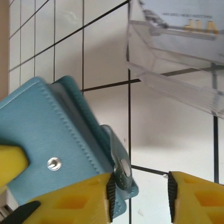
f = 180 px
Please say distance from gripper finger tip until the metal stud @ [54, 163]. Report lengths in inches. About 2.5 in.
